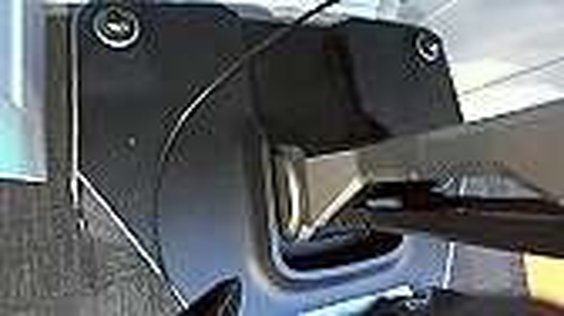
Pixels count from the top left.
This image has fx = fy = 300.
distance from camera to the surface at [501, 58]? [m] 0.577 meters
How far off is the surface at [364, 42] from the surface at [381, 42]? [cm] 3.7 centimeters
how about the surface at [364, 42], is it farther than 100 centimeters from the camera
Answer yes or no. no
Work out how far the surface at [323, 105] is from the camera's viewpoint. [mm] 509 millimeters
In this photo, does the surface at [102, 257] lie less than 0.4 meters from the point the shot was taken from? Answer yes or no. no
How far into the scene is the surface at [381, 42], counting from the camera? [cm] 54.9 centimeters
